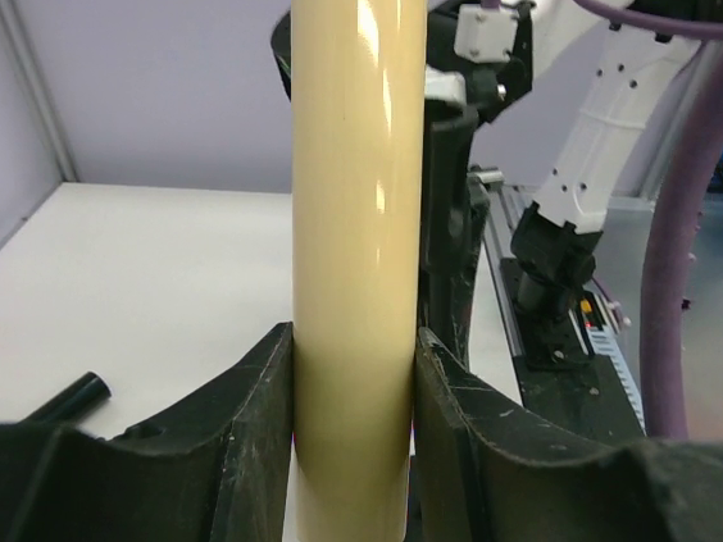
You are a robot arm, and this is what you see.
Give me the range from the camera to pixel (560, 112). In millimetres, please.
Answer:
Somewhere near 808 millimetres.
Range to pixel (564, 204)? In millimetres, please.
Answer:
Approximately 524 millimetres.
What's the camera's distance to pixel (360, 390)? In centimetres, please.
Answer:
The depth is 12 centimetres.
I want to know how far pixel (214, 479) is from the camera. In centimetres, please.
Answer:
That's 6 centimetres.
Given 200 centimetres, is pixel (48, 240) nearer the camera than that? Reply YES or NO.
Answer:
YES
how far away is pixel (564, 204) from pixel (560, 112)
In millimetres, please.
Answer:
Just about 356 millimetres.
